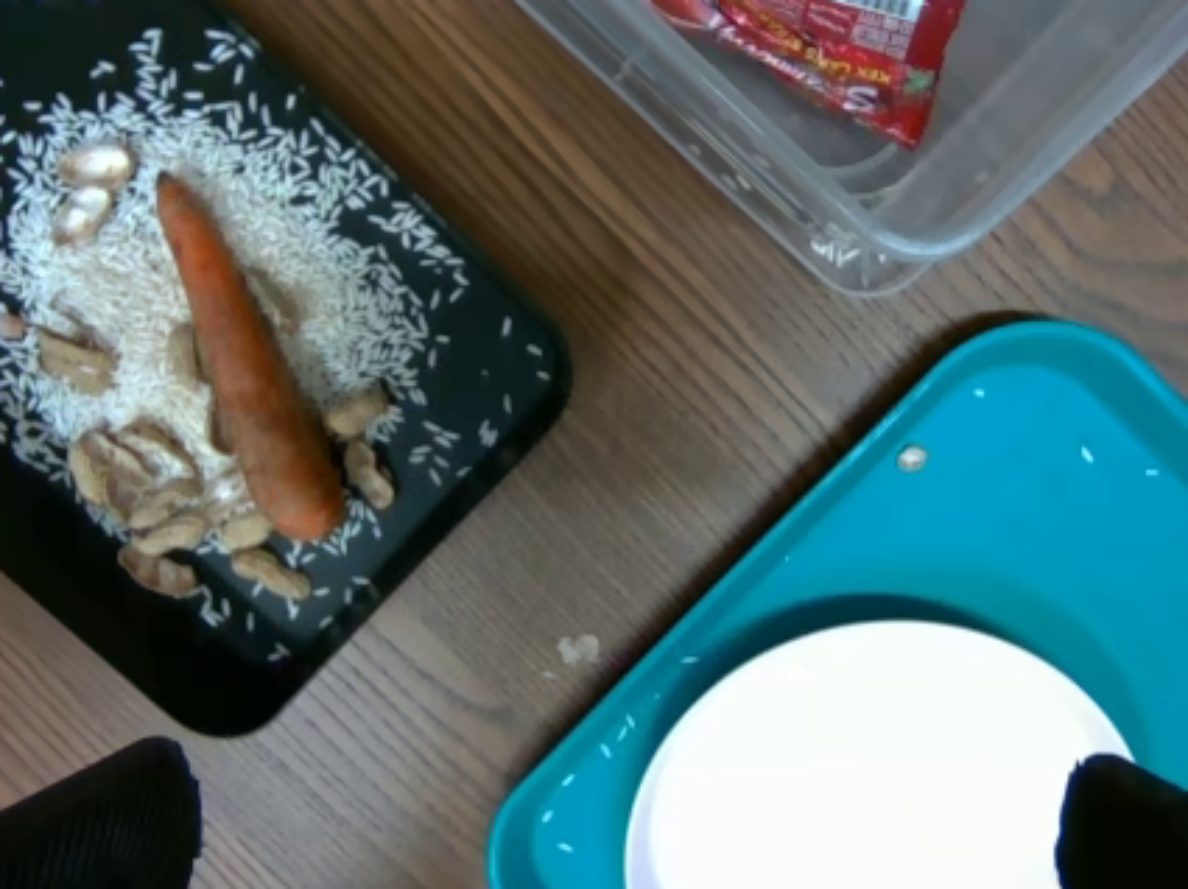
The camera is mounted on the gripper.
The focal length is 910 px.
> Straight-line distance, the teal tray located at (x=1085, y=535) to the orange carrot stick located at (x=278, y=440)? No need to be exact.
28 cm
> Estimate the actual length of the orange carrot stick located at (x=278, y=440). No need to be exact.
13 cm
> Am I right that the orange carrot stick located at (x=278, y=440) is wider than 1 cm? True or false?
True
